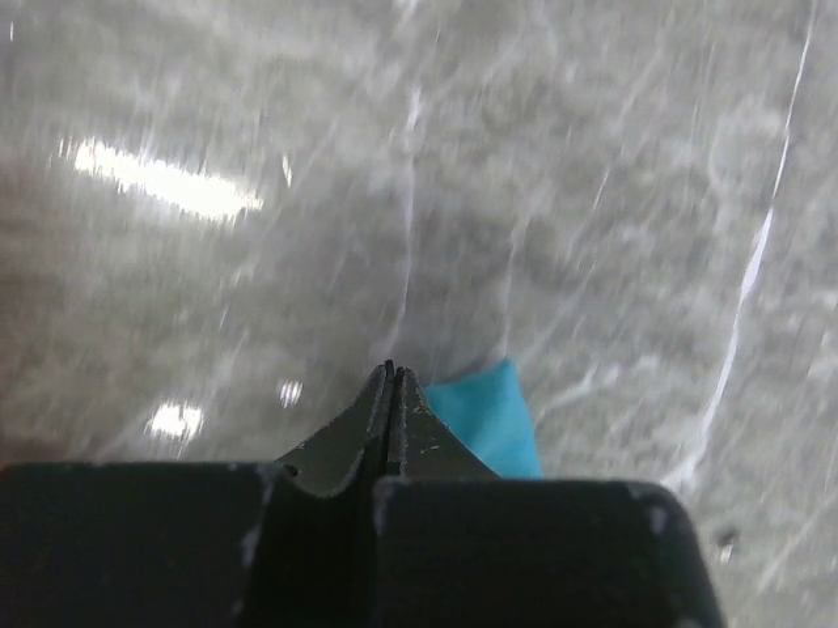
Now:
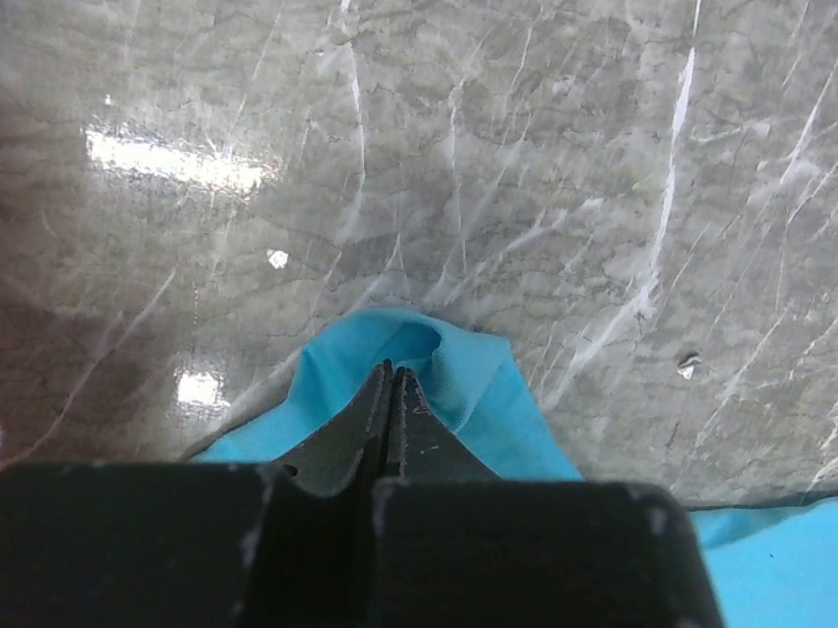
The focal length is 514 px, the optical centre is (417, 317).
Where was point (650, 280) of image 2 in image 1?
[698, 449]
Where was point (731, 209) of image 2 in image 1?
[790, 381]
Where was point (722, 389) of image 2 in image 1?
[760, 572]
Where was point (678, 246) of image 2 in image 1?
[732, 415]
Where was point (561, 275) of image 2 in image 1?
[605, 437]
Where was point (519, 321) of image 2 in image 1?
hidden
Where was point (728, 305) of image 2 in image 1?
[776, 482]
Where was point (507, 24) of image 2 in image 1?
[585, 161]
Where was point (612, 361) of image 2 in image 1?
hidden
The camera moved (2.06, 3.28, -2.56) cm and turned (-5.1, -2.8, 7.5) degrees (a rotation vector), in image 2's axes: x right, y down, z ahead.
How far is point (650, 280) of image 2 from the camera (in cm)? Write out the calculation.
Same point in image 1: (698, 449)
Lens distortion: small
Corrected for the turn = (698, 449) rotated by (5.1, 2.8, -7.5) degrees = (739, 365)
Parallax in x = 739 - 650 = 89 px
Pixels from centre = 739 - 417 = 322 px
Depth = (focal length × move right - pixels from centre × move ahead) / parallax = (514 × 2.06 - 322 × (-2.56)) / 89 = (1058.84 - (-824.32)) / 89 = 1883.16 / 89 = 21.2 cm
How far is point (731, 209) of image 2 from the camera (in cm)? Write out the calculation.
Same point in image 1: (790, 381)
Lens distortion: small
Corrected for the turn = (790, 381) rotated by (5.1, 2.8, -7.5) degrees = (831, 284)
Parallax in x = 831 - 731 = 100 px
Pixels from centre = 831 - 417 = 414 px
Depth = (focal length × move right - pixels from centre × move ahead) / parallax = (514 × 2.06 - 414 × (-2.56)) / 100 = (1058.84 - (-1059.84)) / 100 = 2118.68 / 100 = 21.2 cm
